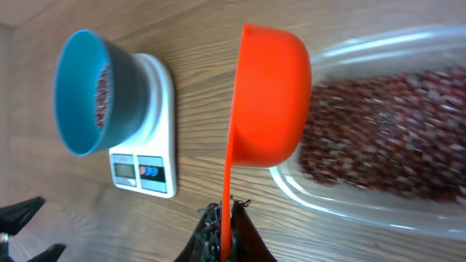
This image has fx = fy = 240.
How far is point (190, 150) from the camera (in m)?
0.338
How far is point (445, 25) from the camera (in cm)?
18.4
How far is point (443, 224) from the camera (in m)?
0.182
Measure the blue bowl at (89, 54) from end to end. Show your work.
Actual span ≈ 13.7 cm
Endpoints: (101, 37), (101, 150)
Span in the image = 150 − 37 = 113 px
